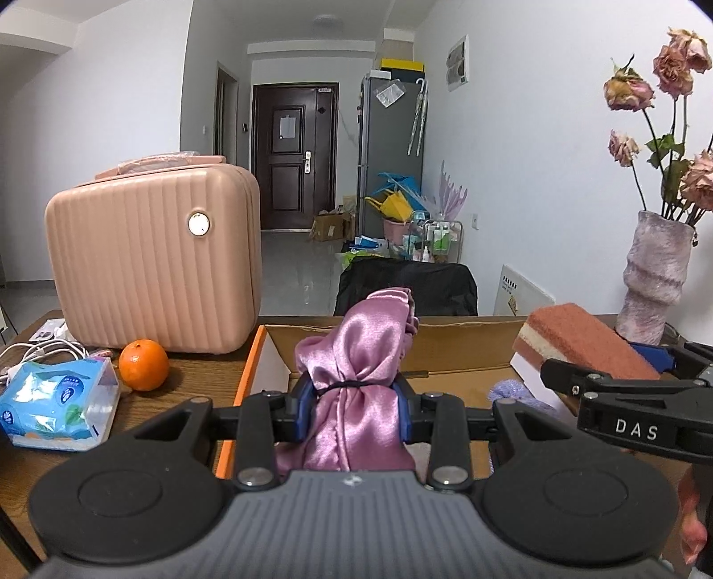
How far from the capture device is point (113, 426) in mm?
259

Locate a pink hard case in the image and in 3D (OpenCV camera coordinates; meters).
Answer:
(152, 262), at (-0.232, -0.041, 0.330)

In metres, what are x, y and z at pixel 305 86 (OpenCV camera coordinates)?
(-0.659, -2.828, 3.772)

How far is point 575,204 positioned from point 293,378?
3.445 feet

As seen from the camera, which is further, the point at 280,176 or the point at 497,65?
the point at 280,176

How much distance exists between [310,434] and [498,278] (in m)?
1.544

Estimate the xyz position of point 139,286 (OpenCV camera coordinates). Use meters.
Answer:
(-0.257, -0.014, 0.339)

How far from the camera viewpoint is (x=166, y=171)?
0.307 meters

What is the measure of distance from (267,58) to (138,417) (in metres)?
4.719

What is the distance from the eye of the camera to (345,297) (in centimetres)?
114.3

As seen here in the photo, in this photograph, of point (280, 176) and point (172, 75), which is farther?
point (280, 176)

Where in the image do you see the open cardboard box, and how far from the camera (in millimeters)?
(446, 339), 371 millimeters

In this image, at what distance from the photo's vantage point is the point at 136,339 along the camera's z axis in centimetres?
36.4

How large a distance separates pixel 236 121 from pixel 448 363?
3.957 metres

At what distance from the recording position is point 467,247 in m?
1.843

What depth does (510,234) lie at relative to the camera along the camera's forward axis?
136.5 centimetres

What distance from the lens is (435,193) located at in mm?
2391

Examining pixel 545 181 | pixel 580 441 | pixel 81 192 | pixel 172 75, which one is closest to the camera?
pixel 580 441

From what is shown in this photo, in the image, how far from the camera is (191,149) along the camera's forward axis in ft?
7.567

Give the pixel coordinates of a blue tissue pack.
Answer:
(54, 401)
